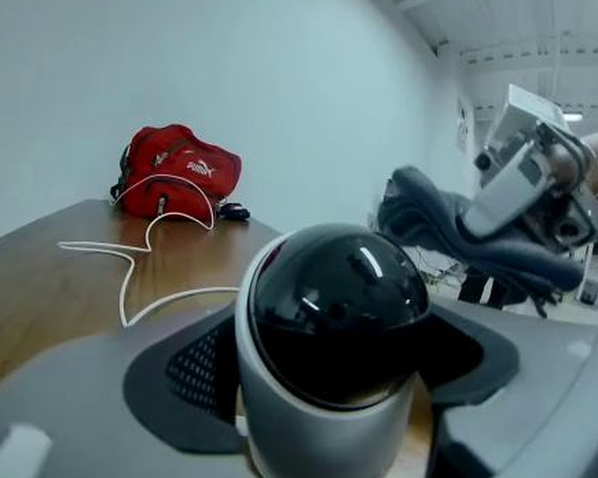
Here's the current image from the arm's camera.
<question>What's the distance from my viewpoint to pixel 457,55, in cm?</question>
<answer>154 cm</answer>
<question>Distance of pixel 290,157 from the lens, in cm?</question>
<answer>101 cm</answer>
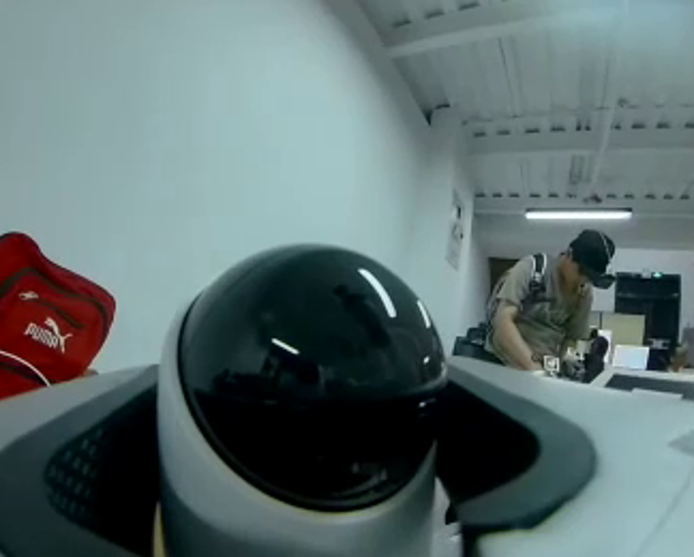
<question>What's the distance from my viewpoint to pixel 478,1, in cm?</question>
<answer>154 cm</answer>
<question>Distance of pixel 65,52 from the lens, in cm?</question>
<answer>46 cm</answer>
